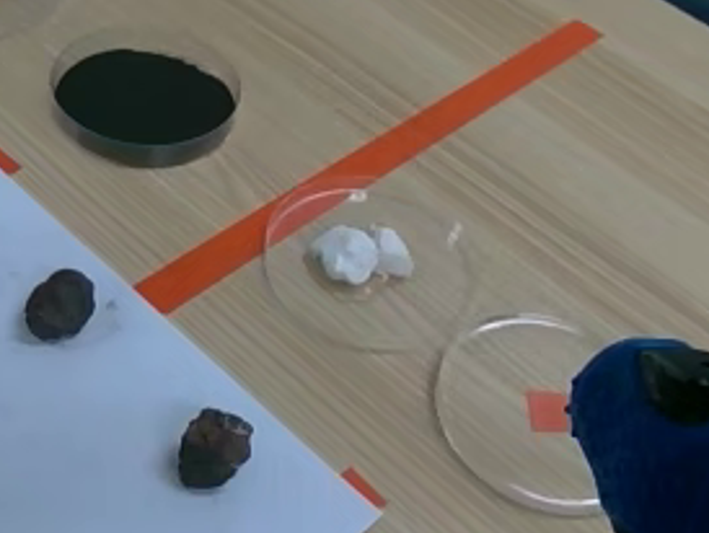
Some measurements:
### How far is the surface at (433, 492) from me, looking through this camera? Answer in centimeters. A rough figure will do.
37 cm

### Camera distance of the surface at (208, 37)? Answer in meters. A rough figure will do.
0.52 m

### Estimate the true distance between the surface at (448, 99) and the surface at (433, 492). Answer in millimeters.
230 mm

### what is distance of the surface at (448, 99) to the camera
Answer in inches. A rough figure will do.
21 in

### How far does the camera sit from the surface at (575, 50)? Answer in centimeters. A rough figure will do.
58 cm

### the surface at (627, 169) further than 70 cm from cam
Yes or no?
No

